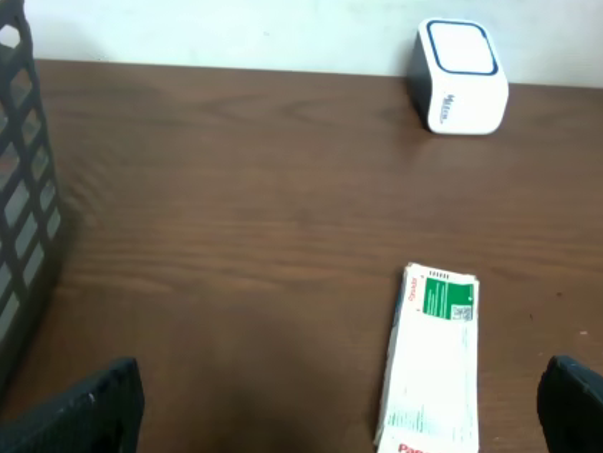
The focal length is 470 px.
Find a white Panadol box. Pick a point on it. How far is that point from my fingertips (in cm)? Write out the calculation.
Where the fingertips would meet: pixel (336, 381), depth: about 9.5 cm
White Panadol box: pixel (428, 415), depth: about 25.5 cm
Ahead = object depth - fingertip depth = 25.5 - 9.5 = 16.0 cm
Right of the fingertips: about 4.9 cm
Down from the fingertips: about 7.5 cm
Total distance = sqrt(ahead^2 + right^2 + down^2) = sqrt(16.0^2 + 4.9^2 + 7.5^2) = 18.3 cm
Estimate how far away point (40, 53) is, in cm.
54.4
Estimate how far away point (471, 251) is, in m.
0.385
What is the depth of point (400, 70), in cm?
61.2
